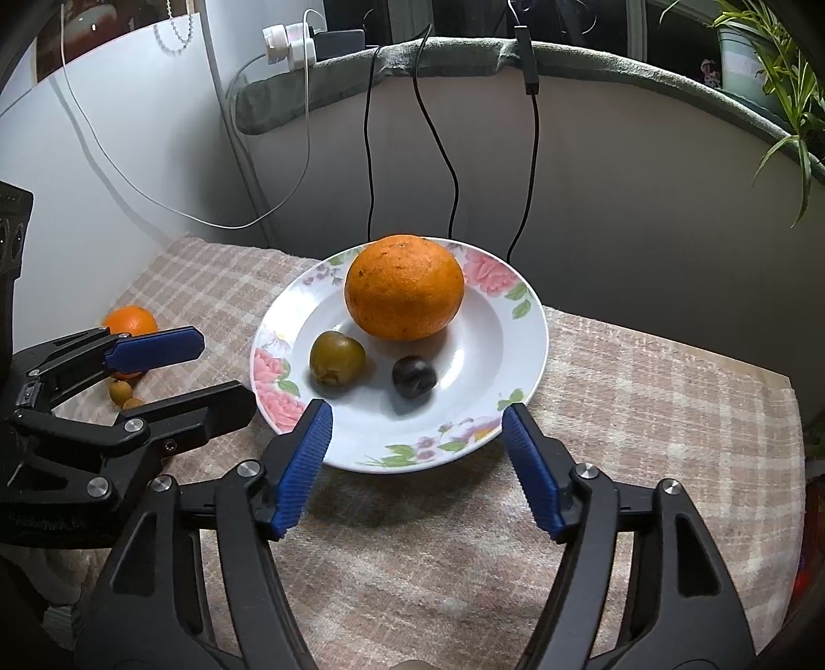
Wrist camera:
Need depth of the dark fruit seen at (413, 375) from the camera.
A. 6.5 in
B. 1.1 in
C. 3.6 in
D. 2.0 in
A
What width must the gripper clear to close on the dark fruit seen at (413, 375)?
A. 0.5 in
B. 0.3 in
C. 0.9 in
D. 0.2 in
C
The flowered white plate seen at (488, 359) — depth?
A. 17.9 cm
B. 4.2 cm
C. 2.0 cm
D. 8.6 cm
A
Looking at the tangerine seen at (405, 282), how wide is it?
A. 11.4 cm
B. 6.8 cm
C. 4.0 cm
B
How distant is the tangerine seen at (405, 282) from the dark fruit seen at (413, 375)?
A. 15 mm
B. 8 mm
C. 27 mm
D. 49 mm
D
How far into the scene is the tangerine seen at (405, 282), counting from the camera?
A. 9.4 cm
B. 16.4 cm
B
